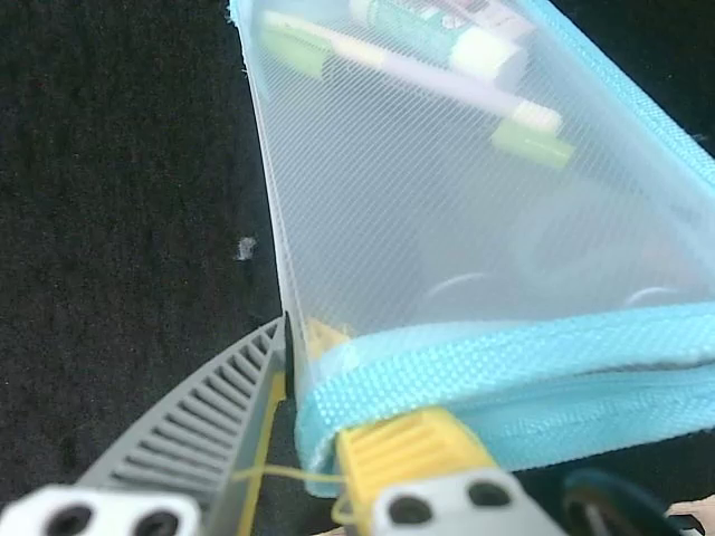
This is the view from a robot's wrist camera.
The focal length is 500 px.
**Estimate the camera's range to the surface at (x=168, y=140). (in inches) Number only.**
11

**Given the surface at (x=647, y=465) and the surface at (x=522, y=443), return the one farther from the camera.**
surface at (x=647, y=465)

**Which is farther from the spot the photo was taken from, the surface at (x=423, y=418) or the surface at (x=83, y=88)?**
surface at (x=83, y=88)

